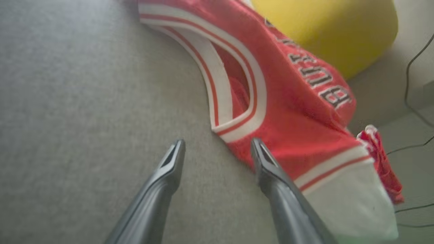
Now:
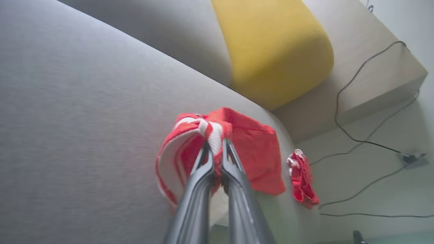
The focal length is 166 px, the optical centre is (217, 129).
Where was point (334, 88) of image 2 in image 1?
[401, 61]
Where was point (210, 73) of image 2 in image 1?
hidden
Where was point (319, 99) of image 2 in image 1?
[380, 77]
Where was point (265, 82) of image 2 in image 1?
hidden
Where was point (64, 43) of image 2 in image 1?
out of view
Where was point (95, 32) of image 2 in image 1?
out of view
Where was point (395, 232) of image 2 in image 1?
out of view
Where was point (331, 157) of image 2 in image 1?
[400, 153]
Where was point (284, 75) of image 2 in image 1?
[335, 47]
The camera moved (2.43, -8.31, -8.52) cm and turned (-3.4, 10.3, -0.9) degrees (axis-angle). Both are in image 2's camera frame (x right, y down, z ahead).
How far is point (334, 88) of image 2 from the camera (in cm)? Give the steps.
In image 1: (401, 61)
Lens distortion: too large to triangulate
Depth by eye ~ 72.3 cm
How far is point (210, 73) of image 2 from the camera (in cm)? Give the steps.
In image 1: hidden, so can't triangulate
Depth by eye ~ 61.2 cm
